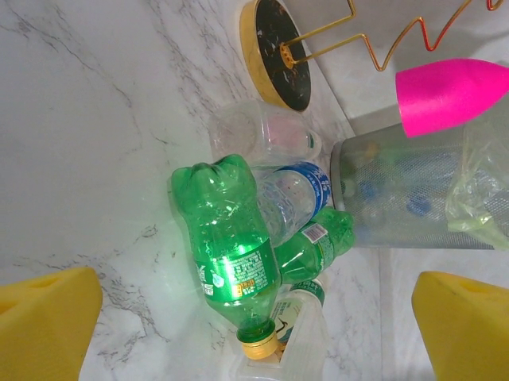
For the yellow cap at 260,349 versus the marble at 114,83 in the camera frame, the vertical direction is down.
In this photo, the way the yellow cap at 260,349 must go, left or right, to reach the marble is left.
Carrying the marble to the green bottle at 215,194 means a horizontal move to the right in the frame.
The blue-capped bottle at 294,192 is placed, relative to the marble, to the right in this shot.
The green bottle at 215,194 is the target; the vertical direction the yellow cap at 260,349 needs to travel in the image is up.
